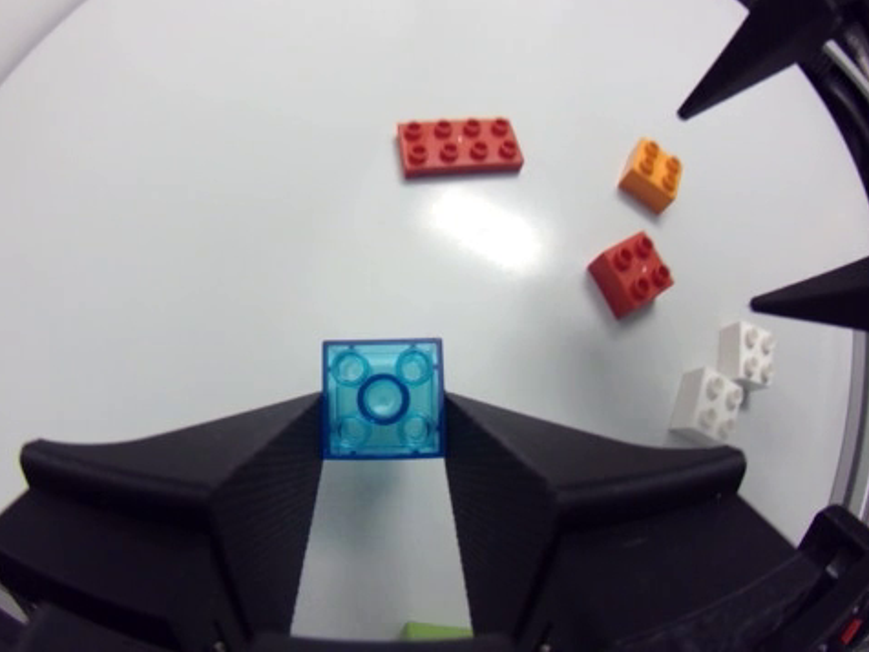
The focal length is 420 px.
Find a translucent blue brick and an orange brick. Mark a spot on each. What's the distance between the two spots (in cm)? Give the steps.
Translucent blue brick: pixel (382, 371), depth ≈ 10.3 cm
Orange brick: pixel (652, 170), depth ≈ 18.4 cm
Difference across the image ≈ 17.1 cm
Depth difference = 18.4 - 10.3 = 8.1 cm
Distance = sqrt(difference across the image^2 + depth difference^2) = sqrt(17.1^2 + 8.1^2) = 18.9 cm
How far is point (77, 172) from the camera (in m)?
0.218
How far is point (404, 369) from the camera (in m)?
0.103
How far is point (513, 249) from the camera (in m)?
0.193
